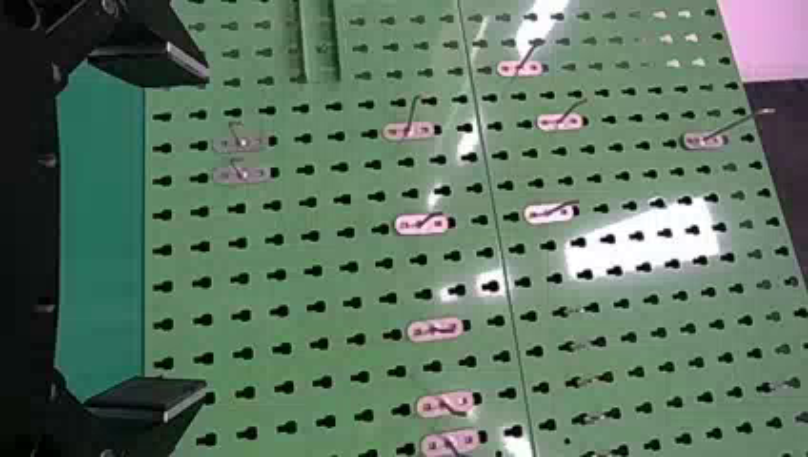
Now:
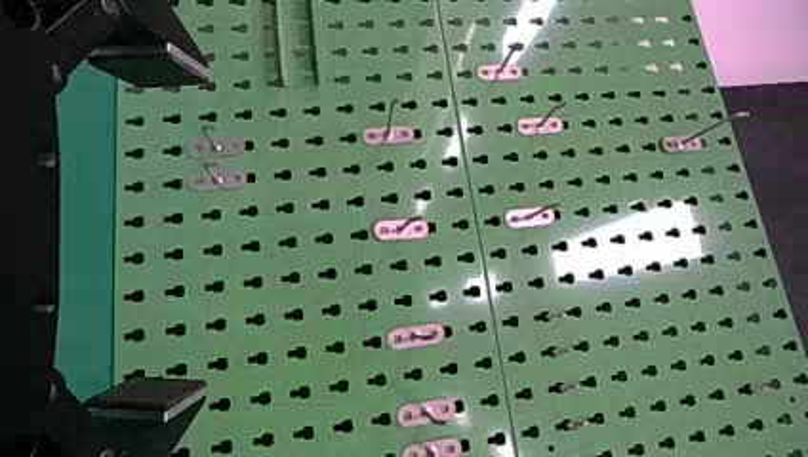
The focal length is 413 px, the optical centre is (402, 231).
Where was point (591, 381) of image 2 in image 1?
[608, 376]
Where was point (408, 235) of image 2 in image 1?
[428, 229]
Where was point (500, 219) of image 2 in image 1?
[519, 215]
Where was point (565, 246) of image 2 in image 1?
[583, 242]
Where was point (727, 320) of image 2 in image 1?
[746, 318]
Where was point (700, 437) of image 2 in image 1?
[717, 433]
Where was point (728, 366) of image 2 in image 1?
[747, 364]
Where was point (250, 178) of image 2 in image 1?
[274, 172]
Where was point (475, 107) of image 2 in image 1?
[494, 103]
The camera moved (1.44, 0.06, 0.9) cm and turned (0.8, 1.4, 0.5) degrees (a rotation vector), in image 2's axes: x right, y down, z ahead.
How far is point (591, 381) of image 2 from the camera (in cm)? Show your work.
Same point in image 1: (608, 376)
Lens distortion: small
Corrected for the turn = (608, 376) rotated by (-0.8, -1.4, -0.5) degrees = (598, 379)
Shift in x = 598 − 591 = 7 px, too small to triangulate
Estimated depth ≈ 60.5 cm
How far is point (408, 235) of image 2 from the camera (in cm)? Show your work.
Same point in image 1: (428, 229)
Lens distortion: small
Corrected for the turn = (428, 229) rotated by (-0.8, -1.4, -0.5) degrees = (418, 235)
Shift in x = 418 − 408 = 10 px
Pixels from centre = 418 − 402 = 16 px
Depth = (focal length × move right − pixels from centre × move ahead) ÷ shift = (413 × 1.44 − 16 × 0.9) ÷ 10 = (594.72 − 14.4) ÷ 10 = 580.32 ÷ 10 = 58.0 cm
